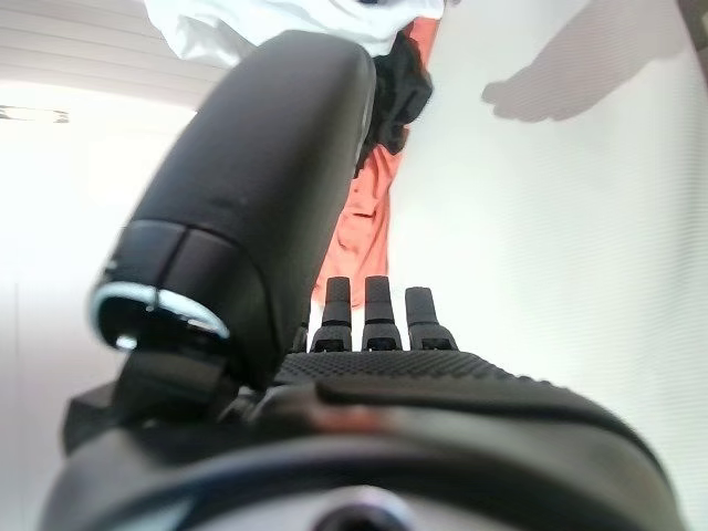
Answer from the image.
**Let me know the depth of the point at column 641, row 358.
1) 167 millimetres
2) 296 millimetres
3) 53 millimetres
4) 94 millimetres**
2)

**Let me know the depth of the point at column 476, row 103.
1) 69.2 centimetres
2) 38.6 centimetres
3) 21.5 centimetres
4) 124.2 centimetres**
2)

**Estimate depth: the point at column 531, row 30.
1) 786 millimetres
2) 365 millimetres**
2)

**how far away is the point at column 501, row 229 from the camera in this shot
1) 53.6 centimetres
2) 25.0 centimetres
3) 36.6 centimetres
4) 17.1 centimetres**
3)

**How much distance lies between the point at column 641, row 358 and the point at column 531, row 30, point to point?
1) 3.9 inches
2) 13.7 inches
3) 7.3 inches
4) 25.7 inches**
2)

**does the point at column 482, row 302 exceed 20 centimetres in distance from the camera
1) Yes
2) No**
1)

